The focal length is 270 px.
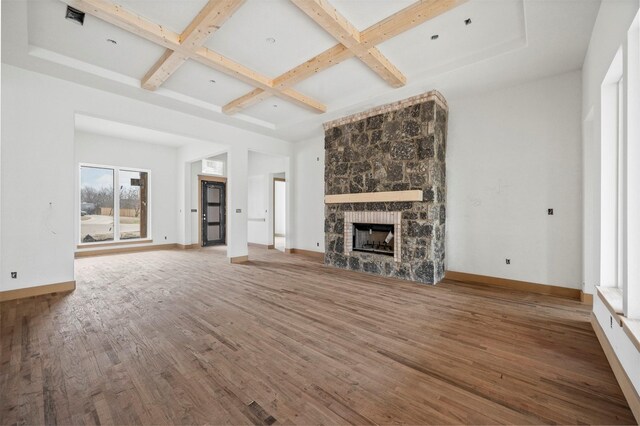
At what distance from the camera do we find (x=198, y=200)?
8742 mm

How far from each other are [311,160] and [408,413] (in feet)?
20.1

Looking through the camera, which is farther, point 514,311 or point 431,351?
point 514,311

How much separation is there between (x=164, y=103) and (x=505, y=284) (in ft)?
21.0

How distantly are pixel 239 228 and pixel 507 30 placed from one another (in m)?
5.56

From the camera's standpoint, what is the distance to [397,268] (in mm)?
4703

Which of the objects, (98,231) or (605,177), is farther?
(98,231)

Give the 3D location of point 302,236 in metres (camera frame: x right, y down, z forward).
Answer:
(-0.47, 0.63, 7.32)

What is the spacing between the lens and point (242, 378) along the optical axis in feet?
6.20

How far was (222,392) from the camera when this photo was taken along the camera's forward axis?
1743 millimetres

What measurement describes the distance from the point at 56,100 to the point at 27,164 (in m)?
0.99

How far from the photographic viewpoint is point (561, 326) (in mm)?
2762

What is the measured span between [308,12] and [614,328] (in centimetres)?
368

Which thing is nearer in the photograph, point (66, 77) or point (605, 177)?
point (605, 177)

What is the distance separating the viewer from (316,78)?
419 cm

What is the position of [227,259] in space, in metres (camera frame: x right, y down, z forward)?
(-2.19, 1.10, 6.45)

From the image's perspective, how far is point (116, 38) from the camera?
3195 millimetres

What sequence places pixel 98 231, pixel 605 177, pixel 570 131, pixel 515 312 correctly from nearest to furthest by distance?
pixel 605 177 < pixel 515 312 < pixel 570 131 < pixel 98 231

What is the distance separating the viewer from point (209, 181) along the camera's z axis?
9.06 meters

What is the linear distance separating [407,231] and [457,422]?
130 inches

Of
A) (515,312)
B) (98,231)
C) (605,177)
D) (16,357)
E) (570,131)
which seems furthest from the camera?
(98,231)

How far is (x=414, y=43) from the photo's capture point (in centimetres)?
327

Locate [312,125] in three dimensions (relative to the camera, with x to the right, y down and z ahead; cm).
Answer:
(-17, -195, 608)
